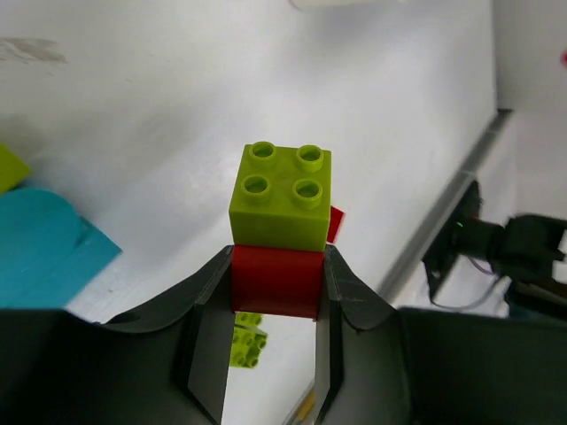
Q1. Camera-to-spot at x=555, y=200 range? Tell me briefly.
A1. About 73.1 centimetres from the camera.

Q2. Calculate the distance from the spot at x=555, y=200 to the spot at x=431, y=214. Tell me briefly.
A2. 42.3 centimetres or so.

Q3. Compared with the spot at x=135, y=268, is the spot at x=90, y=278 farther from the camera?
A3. no

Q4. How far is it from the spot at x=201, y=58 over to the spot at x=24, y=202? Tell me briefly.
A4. Just about 13.5 centimetres.

